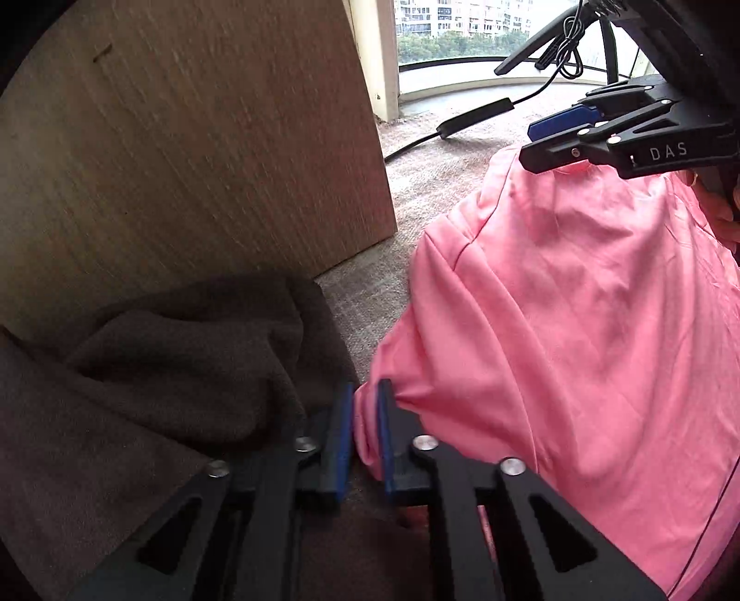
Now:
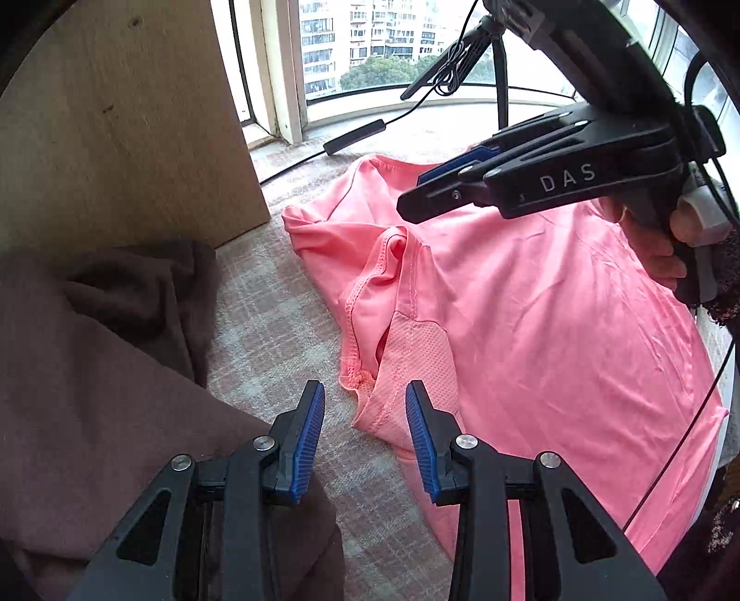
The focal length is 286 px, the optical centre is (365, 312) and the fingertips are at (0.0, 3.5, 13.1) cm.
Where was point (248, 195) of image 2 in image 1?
[371, 198]
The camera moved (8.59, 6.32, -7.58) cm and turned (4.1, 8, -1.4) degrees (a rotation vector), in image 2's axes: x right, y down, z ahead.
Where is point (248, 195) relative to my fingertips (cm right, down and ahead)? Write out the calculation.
In image 1: (371, 198)
Lens distortion: too large to triangulate
Depth by eye ≈ 21.8 cm
Right of the camera ≈ -10.2 cm
Down from the camera ≈ -10.2 cm
From the fingertips = (right, down, depth) - fingertips = (-10.2, -10.2, 21.8) - (0.0, 3.5, 13.1) = (-10.2, -13.7, 8.7) cm
Would closing now pinch that exact spot? no
